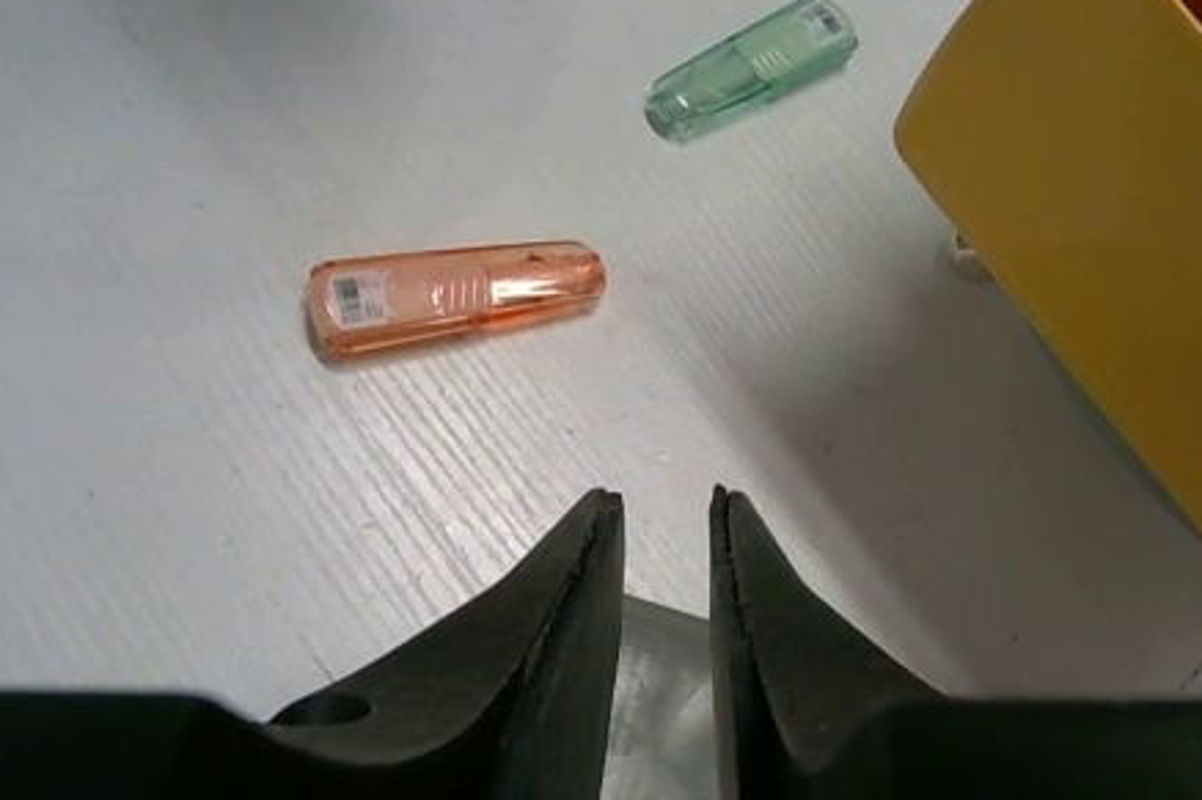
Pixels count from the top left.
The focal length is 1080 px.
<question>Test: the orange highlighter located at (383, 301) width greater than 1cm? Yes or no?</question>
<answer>yes</answer>
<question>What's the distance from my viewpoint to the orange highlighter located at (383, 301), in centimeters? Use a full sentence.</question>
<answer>From the lens, the orange highlighter located at (383, 301) is about 29.7cm away.</answer>
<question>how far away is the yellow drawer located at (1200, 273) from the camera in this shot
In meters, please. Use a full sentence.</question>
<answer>Looking through the camera, the yellow drawer located at (1200, 273) is about 0.212m away.</answer>
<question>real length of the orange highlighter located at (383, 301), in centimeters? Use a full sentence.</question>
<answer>The actual length of the orange highlighter located at (383, 301) is close to 8.5cm.</answer>
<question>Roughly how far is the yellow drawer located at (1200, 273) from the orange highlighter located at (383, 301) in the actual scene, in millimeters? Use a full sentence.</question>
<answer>The orange highlighter located at (383, 301) lies at a distance from the yellow drawer located at (1200, 273) of about 205mm.</answer>
